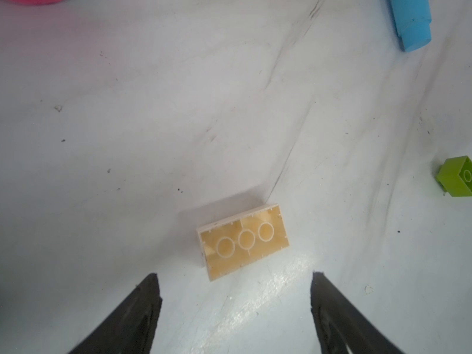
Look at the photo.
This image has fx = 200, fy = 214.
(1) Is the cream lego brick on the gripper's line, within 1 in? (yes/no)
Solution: yes
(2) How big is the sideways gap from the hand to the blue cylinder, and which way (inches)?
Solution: right by 8.1
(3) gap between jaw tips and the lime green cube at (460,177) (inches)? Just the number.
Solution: 11.4
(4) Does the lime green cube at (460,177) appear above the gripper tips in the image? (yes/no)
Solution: yes
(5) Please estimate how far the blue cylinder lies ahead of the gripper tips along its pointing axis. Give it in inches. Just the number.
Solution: 9.2
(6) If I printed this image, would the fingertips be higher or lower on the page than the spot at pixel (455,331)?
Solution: higher
